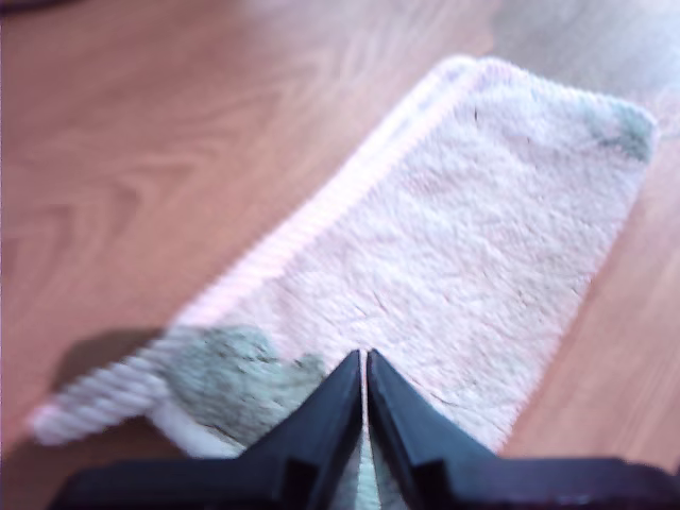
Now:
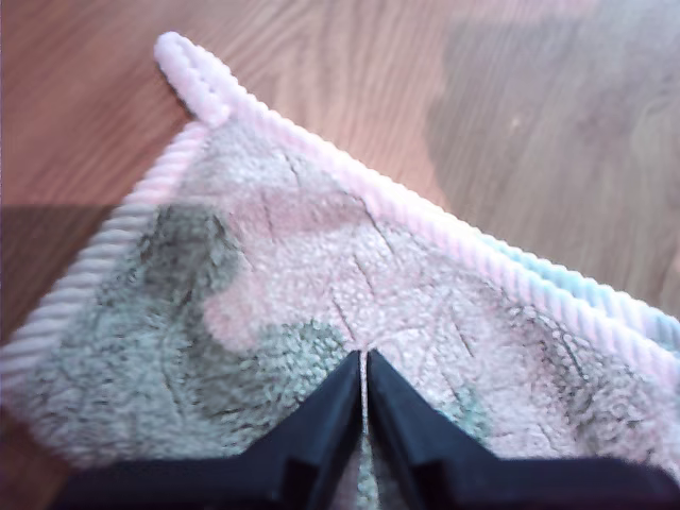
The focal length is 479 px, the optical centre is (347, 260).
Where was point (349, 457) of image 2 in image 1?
on the gripper
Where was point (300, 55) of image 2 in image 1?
[368, 29]
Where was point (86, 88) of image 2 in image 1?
[235, 18]
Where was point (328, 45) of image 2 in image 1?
[388, 28]
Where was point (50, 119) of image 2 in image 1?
[211, 28]
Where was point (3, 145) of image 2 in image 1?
[182, 33]
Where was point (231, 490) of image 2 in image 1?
on the gripper
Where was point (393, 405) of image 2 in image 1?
on the gripper
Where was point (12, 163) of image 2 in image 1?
[183, 42]
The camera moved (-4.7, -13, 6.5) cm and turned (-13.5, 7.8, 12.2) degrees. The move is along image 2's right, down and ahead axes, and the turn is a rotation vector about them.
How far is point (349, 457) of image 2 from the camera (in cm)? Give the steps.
In image 1: it moves with the camera, so can't triangulate
Depth by eye ≈ 10.3 cm
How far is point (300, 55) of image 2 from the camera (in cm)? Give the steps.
In image 1: (368, 29)
Lens distortion: small
With the camera's turn undone = (368, 29) rotated by (13.5, -7.8, -12.2) degrees = (229, -126)
Shift in y = -126 - 55 = -181 px
Pixels from centre = -126 - 260 = -386 px
Depth = (focal length * move down - pixels from centre * move ahead) / shift = (479 * (-13) - (-386) * 6.5) / (-181) = (-6227 - (-2509)) / (-181) = -3718 / (-181) = 20.5 cm
